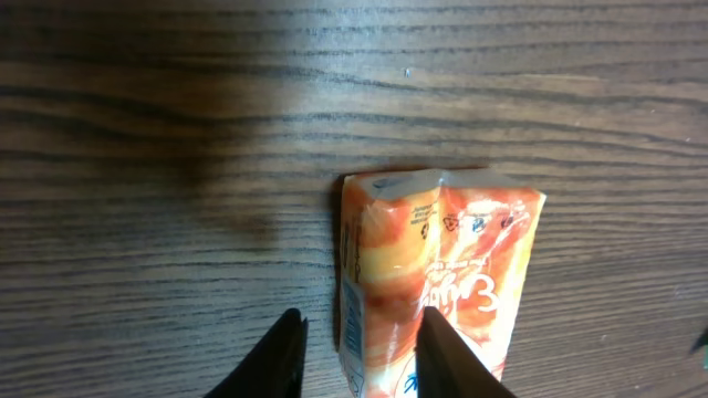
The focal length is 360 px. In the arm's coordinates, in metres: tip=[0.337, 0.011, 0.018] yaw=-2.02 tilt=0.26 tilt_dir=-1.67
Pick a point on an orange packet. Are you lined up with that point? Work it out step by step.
Orange packet: at (444, 265)
Going straight down, the gripper lands at: (351, 326)
Error right in the picture ≈ 0.024 m
Error up in the picture ≈ 0.016 m
Picture right, in the arm's axes = (cos(yaw), sin(yaw)) = (cos(-2.02), sin(-2.02)) = (-0.434, -0.901)
Picture up, in the arm's axes = (-sin(yaw), cos(yaw)) = (0.901, -0.434)
Move = error right * picture right + error up * picture up = 0.024 * (-0.434, -0.901) + 0.016 * (0.901, -0.434) = (0.004, -0.029) m
Goal = tip + move = (0.337, 0.011) + (0.004, -0.029) = (0.341, -0.018) m
Distance to move = sqrt(0.004^2 + (-0.029)^2) = 0.029 m
Lined up (within 0.02 m)? 0.029 >= 0.02, so no
